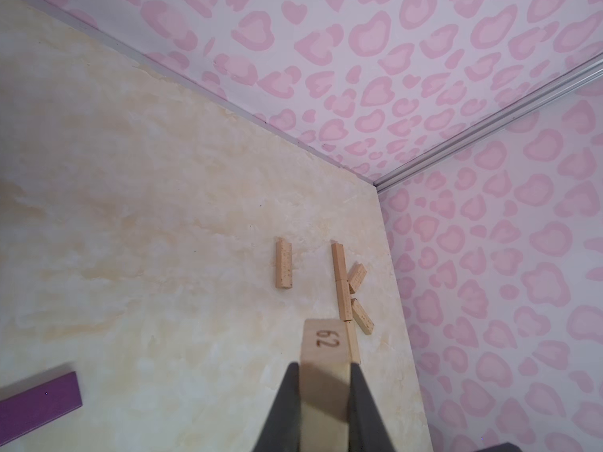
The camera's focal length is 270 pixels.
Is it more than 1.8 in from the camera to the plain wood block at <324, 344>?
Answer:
yes
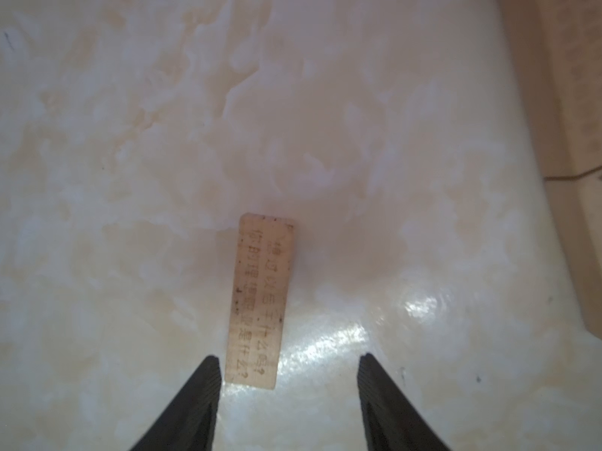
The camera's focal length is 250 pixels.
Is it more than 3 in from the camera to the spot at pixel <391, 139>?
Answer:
yes
